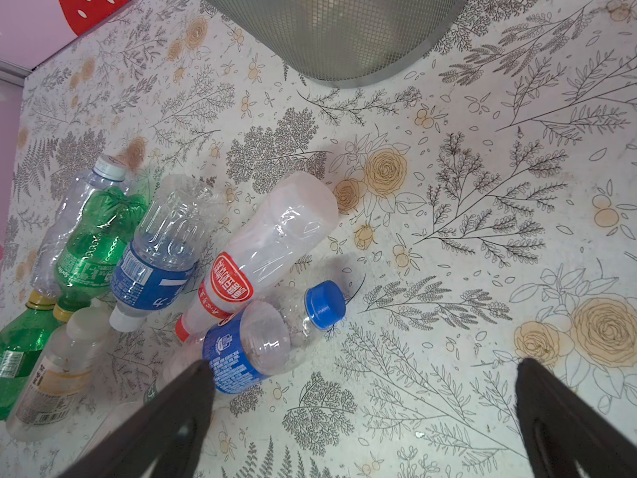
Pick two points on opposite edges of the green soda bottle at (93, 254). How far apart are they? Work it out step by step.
Real size ≈ 16.4 cm
Edge pixels: (61, 321), (123, 193)
Size in pixels = √((123 − 61)² + (321 − 193)²) = 142 px
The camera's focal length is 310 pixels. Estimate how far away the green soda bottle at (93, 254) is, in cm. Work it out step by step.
Depth = focal length × real size / size in pixels = 310 × 16.4 / 142 = 35.8 cm
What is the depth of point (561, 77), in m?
0.222
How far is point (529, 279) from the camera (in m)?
0.213
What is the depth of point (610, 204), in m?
0.200
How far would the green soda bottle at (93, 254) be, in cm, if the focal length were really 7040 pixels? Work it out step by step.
Depth = focal length × real size / size in pixels = 7040 × 16.4 / 142 = 813.1 cm
